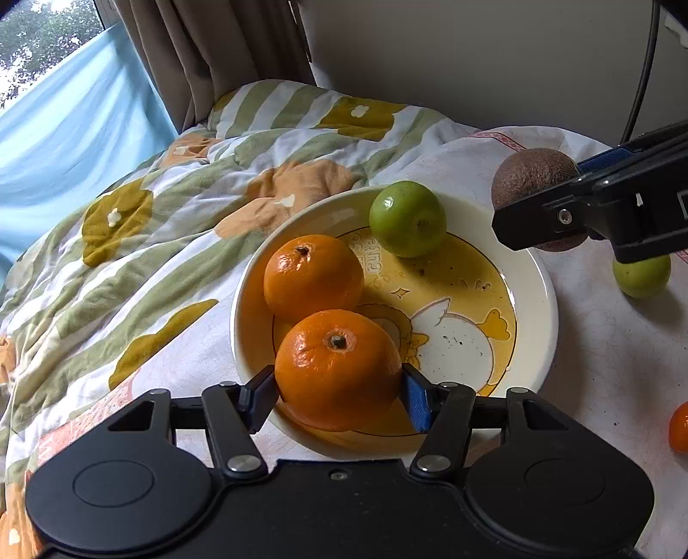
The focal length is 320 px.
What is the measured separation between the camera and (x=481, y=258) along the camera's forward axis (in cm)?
21.5

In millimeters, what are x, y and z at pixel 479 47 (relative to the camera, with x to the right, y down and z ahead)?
(375, -669, 599)

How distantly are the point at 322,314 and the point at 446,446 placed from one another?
83mm

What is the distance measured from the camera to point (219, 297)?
0.484 metres

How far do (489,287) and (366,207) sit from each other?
0.112m

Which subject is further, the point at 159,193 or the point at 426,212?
the point at 159,193

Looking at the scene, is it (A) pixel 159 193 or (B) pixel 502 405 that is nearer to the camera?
(B) pixel 502 405

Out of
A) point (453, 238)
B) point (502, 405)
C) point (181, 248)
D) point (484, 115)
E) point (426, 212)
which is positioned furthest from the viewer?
point (484, 115)

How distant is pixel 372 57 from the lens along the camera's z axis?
2.882 feet

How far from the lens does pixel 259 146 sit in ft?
2.245

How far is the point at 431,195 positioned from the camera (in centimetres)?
20.6

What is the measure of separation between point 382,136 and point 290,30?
0.775m

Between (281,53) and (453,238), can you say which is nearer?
(453,238)

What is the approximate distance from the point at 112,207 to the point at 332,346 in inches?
32.58

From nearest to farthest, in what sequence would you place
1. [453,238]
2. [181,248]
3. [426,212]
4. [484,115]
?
[426,212]
[453,238]
[181,248]
[484,115]

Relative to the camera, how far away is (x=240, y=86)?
91.2 cm

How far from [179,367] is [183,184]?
559mm

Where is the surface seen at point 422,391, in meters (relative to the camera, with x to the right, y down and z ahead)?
(0.030, 0.033, 0.107)

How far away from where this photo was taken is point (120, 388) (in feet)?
0.761

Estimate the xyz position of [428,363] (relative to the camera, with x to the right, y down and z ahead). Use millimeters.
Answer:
(53, 39, 182)

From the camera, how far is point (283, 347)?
133mm

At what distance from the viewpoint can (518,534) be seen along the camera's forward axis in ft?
0.120

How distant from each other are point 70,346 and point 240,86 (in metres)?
0.971
